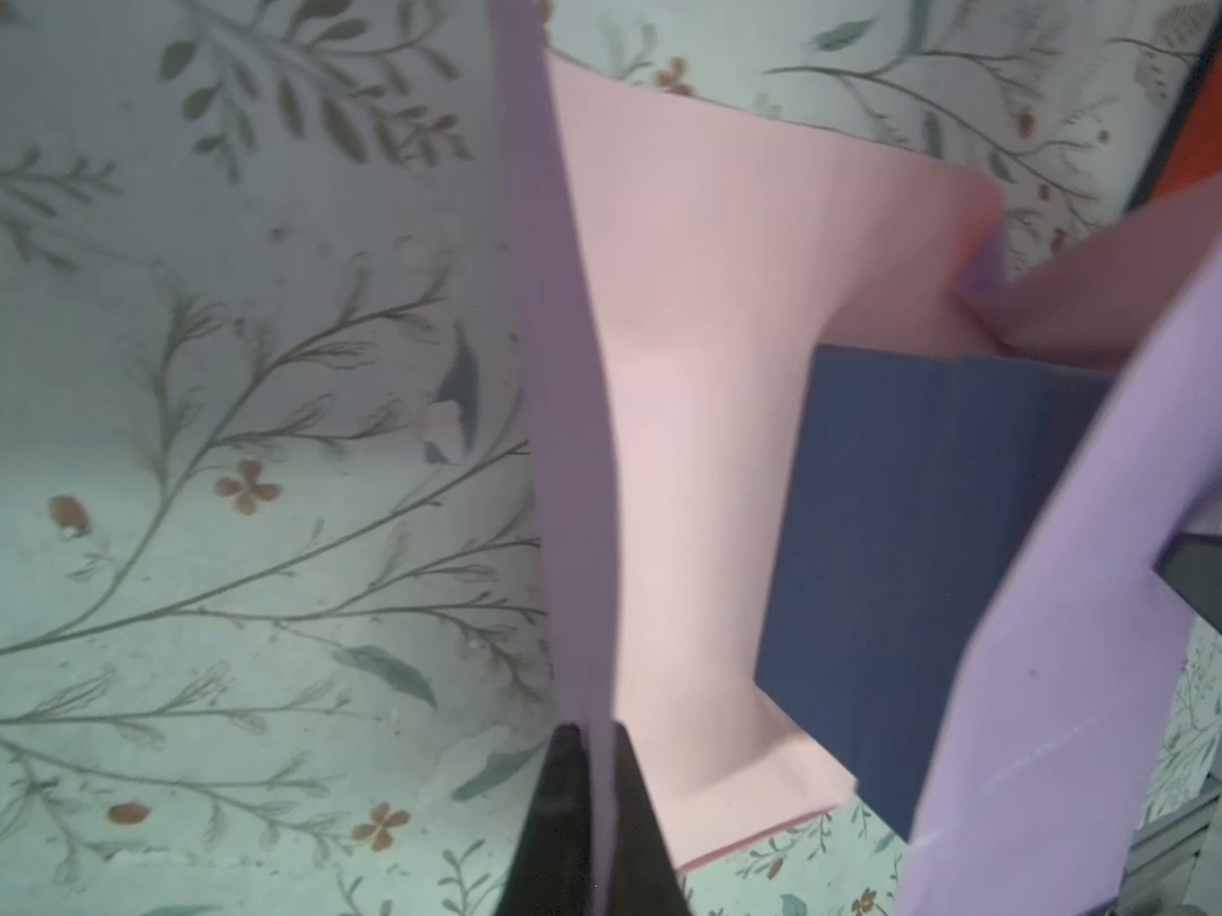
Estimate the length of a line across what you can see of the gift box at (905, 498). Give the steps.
Real size ≈ 12.5 cm
Edge pixels: (803, 729), (966, 361)
Size in pixels = √((966 - 803)² + (729 - 361)²) = 402 px
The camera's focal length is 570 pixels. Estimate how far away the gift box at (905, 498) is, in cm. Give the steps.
Depth = focal length · real size / size in pixels = 570 · 12.5 / 402 = 17.7 cm
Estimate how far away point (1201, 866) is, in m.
0.592
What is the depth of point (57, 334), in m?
0.113
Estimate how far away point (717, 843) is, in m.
0.237
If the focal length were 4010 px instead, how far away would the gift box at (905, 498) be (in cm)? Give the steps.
Depth = focal length · real size / size in pixels = 4010 · 12.5 / 402 = 124.7 cm
